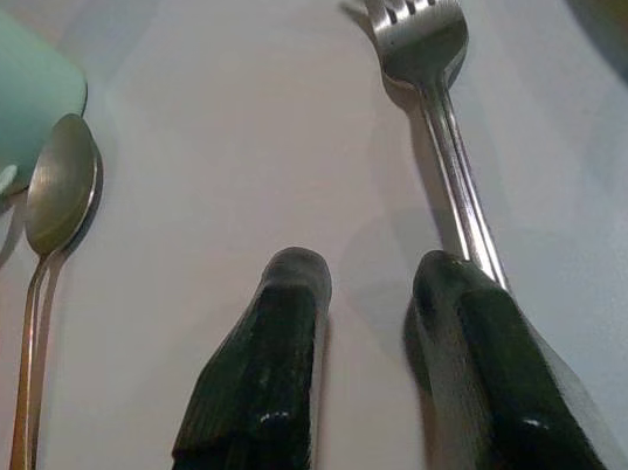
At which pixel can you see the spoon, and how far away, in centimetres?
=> (43,255), 18.0 centimeters
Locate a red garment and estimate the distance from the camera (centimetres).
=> I can't find the red garment in this picture.
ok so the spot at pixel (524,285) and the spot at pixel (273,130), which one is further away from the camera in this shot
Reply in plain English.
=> Comparing how far the spot at pixel (524,285) and the spot at pixel (273,130) are from the camera, the farther is the spot at pixel (273,130).
